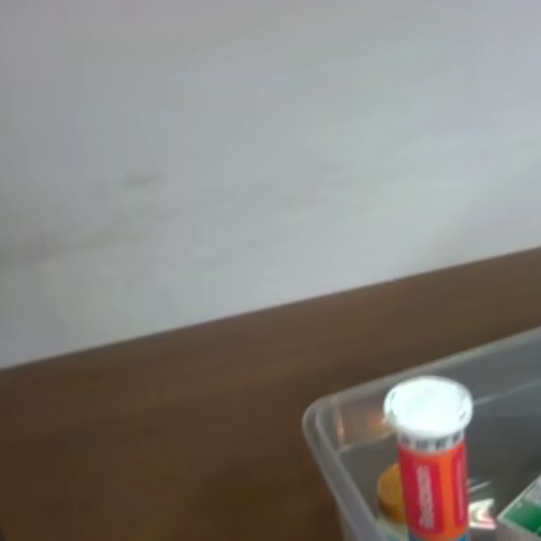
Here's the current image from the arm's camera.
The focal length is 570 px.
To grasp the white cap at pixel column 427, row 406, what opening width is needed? The physical width of the white cap at pixel column 427, row 406 comes out to 1.3 inches.
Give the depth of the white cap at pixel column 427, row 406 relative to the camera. The z-distance from the camera to the white cap at pixel column 427, row 406 is 9.1 inches.
